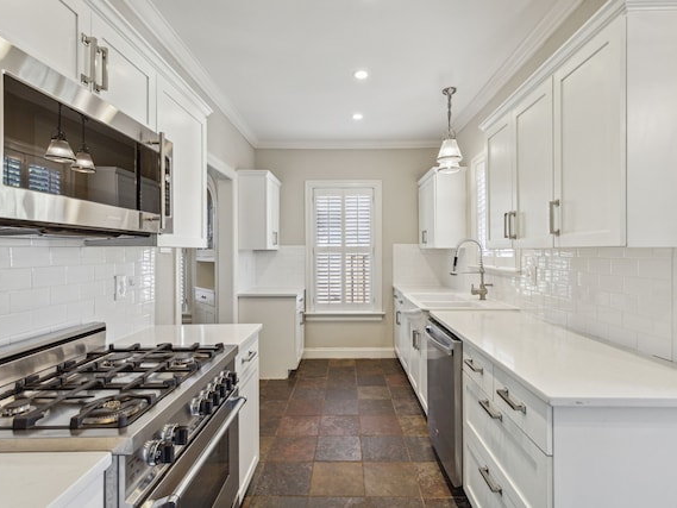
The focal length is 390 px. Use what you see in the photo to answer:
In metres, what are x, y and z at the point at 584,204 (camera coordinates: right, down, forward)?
(0.97, -0.20, 1.51)

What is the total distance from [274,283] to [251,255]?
1.51 ft

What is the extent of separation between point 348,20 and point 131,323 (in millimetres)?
2139

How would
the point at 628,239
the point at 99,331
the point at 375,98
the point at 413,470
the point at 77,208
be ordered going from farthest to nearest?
the point at 375,98, the point at 413,470, the point at 99,331, the point at 628,239, the point at 77,208

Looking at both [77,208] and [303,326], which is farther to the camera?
[303,326]

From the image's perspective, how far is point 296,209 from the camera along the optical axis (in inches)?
194

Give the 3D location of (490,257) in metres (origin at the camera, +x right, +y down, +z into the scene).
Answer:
(1.32, 0.03, 3.36)

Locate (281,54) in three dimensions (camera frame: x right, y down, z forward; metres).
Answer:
(-0.40, -1.41, 2.74)

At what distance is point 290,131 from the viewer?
4.49 meters

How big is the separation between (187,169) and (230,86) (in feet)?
5.21

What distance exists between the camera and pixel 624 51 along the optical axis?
1.28 meters

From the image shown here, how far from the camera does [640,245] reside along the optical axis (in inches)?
50.3

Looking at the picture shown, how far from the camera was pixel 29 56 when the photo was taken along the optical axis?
0.95m

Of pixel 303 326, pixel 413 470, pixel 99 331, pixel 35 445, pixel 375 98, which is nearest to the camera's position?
pixel 35 445

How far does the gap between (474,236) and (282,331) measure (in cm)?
219

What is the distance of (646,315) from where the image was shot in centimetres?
156

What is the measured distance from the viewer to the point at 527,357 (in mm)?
1553

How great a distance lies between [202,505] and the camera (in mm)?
1402

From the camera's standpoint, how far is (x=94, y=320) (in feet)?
5.94

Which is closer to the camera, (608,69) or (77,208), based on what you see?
(77,208)

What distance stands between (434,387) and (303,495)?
1008mm

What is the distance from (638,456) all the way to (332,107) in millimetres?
3410

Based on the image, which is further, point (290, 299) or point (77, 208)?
point (290, 299)
